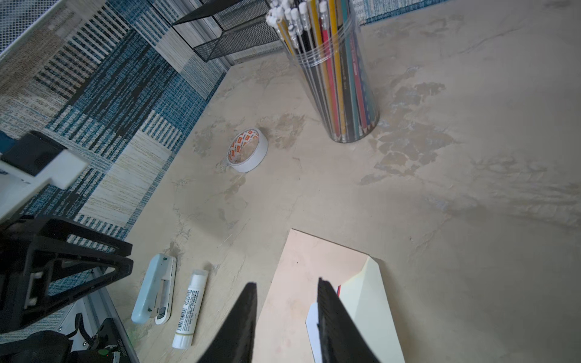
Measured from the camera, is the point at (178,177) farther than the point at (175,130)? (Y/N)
N.
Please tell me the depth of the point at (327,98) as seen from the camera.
Around 260 millimeters.
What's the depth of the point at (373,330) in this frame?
Around 203 millimeters.
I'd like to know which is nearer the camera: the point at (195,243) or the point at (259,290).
the point at (259,290)
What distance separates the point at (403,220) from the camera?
I'd estimate 233 millimeters.
